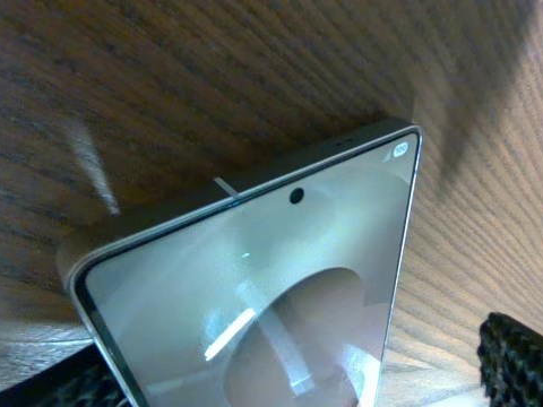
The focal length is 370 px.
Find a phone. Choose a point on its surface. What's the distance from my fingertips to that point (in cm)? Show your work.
Where the fingertips would meet: at (322, 334), depth ≈ 9.5 cm
Phone: at (231, 283), depth ≈ 8.0 cm
Ahead = object depth - fingertip depth = 8.0 - 9.5 = -1.5 cm
Right of the fingertips ≈ -2.0 cm
Down from the fingertips ≈ -1.7 cm
Total distance = √(ahead² + right² + down²) = √((-1.5)² + (-2.0)² + (-1.7)²) = 3.0 cm
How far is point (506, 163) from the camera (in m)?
0.128
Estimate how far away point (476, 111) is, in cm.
10.8
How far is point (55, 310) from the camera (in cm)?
8.0
